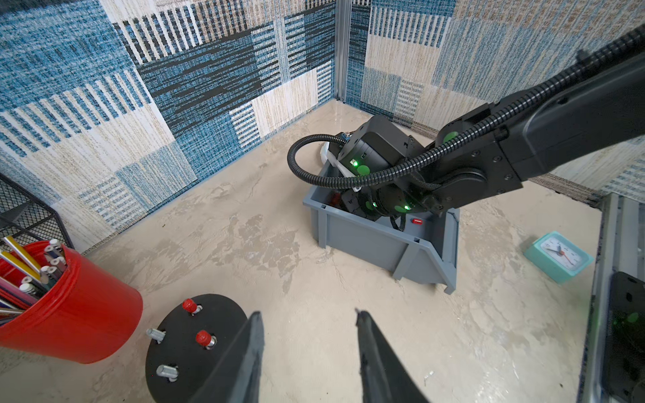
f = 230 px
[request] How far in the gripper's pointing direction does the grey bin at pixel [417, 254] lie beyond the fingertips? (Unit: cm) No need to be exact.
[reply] 19 cm more.
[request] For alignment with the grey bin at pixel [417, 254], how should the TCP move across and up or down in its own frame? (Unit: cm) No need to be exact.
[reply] It's 15 cm right and 12 cm down in the gripper's frame.
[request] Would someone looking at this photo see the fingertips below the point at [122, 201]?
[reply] Yes.
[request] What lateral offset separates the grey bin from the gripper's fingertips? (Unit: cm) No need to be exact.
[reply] For the grey bin: 15 cm right.
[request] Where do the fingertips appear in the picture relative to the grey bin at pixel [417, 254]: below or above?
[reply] The fingertips appear below the grey bin at pixel [417, 254] in the picture.
